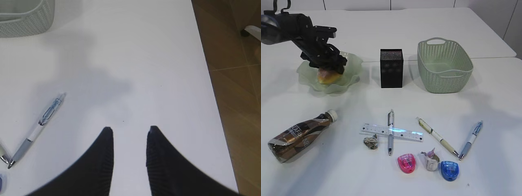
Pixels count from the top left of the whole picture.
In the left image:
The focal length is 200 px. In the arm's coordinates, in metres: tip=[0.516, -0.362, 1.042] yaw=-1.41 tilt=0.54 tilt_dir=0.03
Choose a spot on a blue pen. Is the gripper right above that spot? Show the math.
Blue pen: at (38, 127)
Spot straight below the gripper: (116, 119)
Offset right in the picture ≈ -0.134 m
Offset up in the picture ≈ -0.011 m
Picture right, in the arm's axes = (cos(yaw), sin(yaw)) = (cos(-1.41), sin(-1.41)) = (0.160, -0.987)
Picture up, in the arm's axes = (-sin(yaw), cos(yaw)) = (0.987, 0.160)
Move = offset right · picture right + offset up · picture up = -0.134 · (0.160, -0.987) + (-0.011) · (0.987, 0.160) = (-0.032, 0.130) m
Goal = tip + move = (0.516, -0.362) + (-0.032, 0.130) = (0.484, -0.232) m
Distance to move = √((-0.032)² + 0.130²) = 0.134 m
Lined up (within 0.02 m)? 0.134 ≥ 0.02, so no
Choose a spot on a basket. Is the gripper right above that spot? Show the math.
Basket: at (24, 21)
Spot straight below the gripper: (116, 119)
Offset right in the picture ≈ -0.147 m
Offset up in the picture ≈ 0.160 m
Picture right, in the arm's axes = (cos(yaw), sin(yaw)) = (cos(-1.41), sin(-1.41)) = (0.160, -0.987)
Picture up, in the arm's axes = (-sin(yaw), cos(yaw)) = (0.987, 0.160)
Move = offset right · picture right + offset up · picture up = -0.147 · (0.160, -0.987) + 0.160 · (0.987, 0.160) = (0.134, 0.171) m
Goal = tip + move = (0.516, -0.362) + (0.134, 0.171) = (0.650, -0.191) m
Distance to move = √(0.134² + 0.171²) = 0.217 m
Lined up (within 0.02 m)? 0.217 ≥ 0.02, so no
